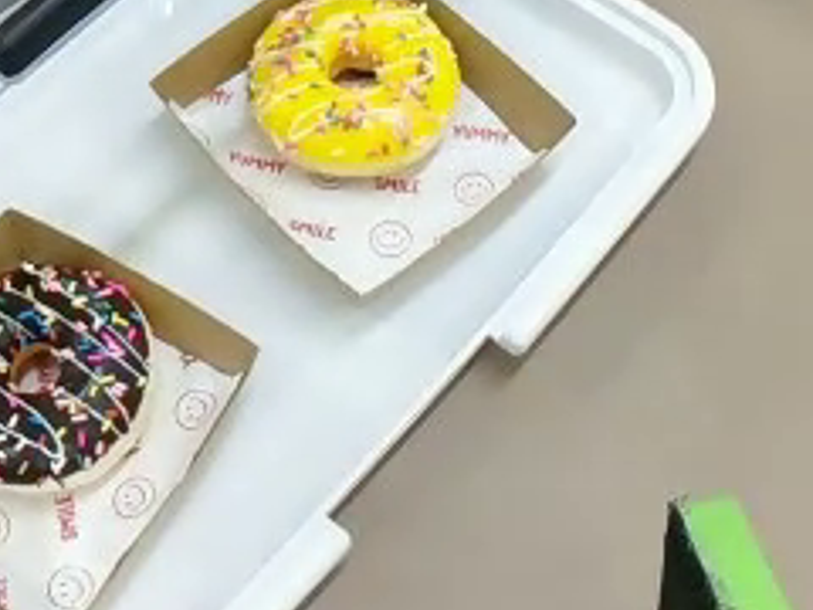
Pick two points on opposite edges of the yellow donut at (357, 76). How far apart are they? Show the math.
Actual size ≈ 9.1 cm
Opposite edges: (252, 81), (459, 81)
Size in pixels = 459 − 252 = 207 px
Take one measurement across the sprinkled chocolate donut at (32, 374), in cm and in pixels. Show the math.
Actual size ≈ 8.7 cm
Opposite edges: (22, 481), (42, 265)
Size in pixels = √((42 − 22)² + (481 − 265)²) = 217 px
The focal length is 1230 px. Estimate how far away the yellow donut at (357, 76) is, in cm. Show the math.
Depth = focal length × actual size ÷ size in pixels = 1230 × 9.1 ÷ 207 = 54.1 cm
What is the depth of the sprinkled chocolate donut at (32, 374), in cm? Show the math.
Depth = focal length × actual size ÷ size in pixels = 1230 × 8.7 ÷ 217 = 49.3 cm
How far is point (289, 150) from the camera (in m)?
0.526
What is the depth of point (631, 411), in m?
0.486
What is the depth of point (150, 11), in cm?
59.7
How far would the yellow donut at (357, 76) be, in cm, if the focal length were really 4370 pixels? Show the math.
Depth = focal length × actual size ÷ size in pixels = 4370 × 9.1 ÷ 207 = 192.1 cm
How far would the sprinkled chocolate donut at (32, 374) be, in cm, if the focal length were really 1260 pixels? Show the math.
Depth = focal length × actual size ÷ size in pixels = 1260 × 8.7 ÷ 217 = 50.5 cm
